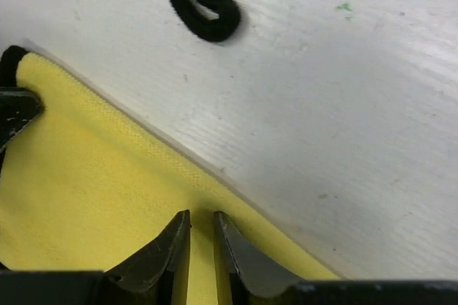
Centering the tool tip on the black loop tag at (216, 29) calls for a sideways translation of 0.006 m right.
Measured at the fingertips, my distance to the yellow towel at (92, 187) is 0.068 m.
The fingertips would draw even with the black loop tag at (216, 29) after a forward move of 0.042 m.
